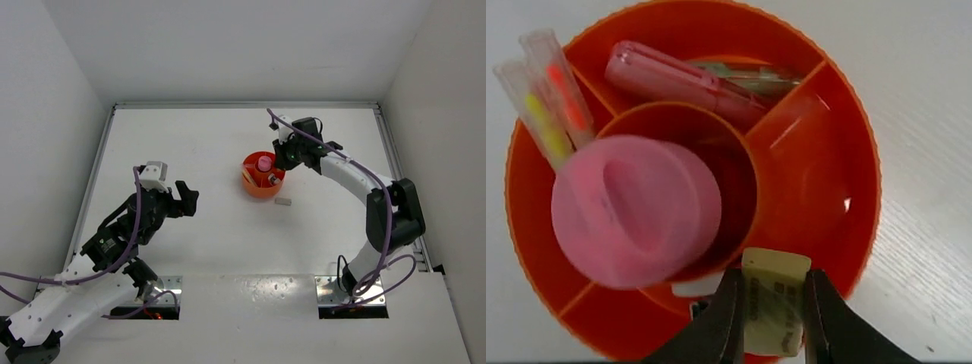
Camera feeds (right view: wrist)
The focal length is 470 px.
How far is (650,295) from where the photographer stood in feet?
0.73

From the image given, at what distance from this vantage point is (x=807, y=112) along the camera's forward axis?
0.19 m

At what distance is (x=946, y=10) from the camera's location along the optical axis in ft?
0.84

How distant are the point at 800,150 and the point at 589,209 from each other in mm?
104

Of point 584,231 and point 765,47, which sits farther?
point 765,47

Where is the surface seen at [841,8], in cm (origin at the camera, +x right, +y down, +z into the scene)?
(6.4, -9.9, 26.5)

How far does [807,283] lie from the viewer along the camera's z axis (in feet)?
0.41

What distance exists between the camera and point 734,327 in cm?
9.5

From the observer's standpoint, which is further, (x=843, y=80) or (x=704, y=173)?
(x=843, y=80)

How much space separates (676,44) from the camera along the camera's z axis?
21.1 centimetres

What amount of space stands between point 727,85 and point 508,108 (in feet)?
0.53

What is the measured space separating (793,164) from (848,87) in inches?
1.66

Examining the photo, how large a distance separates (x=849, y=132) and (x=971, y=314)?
0.14 meters

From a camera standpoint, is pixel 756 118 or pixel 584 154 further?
pixel 756 118

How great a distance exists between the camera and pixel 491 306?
0.30m

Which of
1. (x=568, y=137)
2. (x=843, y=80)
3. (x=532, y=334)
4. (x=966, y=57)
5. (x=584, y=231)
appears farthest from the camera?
(x=532, y=334)

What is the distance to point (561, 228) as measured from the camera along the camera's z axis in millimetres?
132

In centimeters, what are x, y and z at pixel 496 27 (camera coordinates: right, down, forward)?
(-13.8, -9.2, 30.2)

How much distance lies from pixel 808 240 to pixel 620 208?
0.348ft

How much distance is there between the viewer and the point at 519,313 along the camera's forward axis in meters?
0.30

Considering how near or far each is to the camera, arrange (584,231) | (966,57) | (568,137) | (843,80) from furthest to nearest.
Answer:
(966,57) → (568,137) → (843,80) → (584,231)

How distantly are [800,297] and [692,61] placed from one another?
0.13 metres

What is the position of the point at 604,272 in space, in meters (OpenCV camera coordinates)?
(-0.033, 0.025, 0.129)
